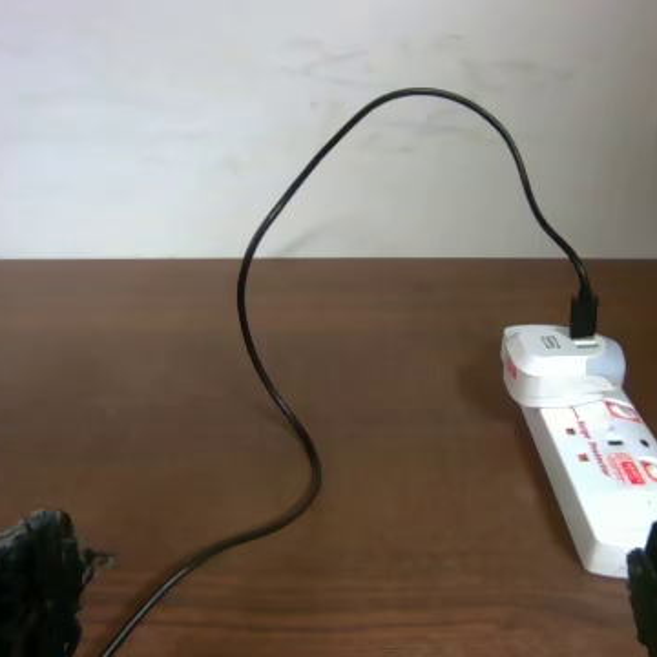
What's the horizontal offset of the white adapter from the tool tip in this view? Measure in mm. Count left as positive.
-128
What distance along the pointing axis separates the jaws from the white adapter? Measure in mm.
168
